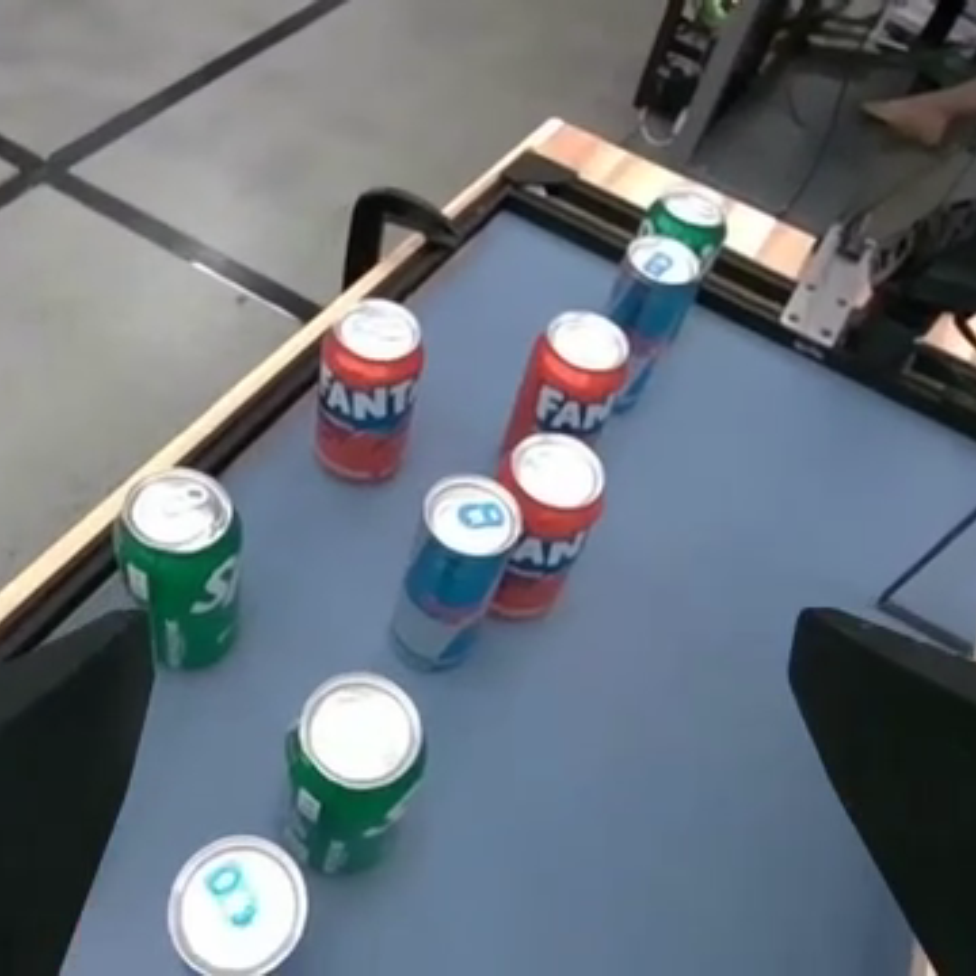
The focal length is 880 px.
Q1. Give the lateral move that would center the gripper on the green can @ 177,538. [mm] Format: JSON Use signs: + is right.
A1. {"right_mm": -122}

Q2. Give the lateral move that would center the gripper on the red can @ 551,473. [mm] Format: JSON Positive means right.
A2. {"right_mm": 79}

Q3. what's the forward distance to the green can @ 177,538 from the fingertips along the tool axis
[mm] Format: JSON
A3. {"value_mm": 318}

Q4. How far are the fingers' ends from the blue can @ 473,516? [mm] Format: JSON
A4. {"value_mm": 361}

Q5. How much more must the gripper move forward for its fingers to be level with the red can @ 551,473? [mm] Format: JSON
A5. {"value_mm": 384}

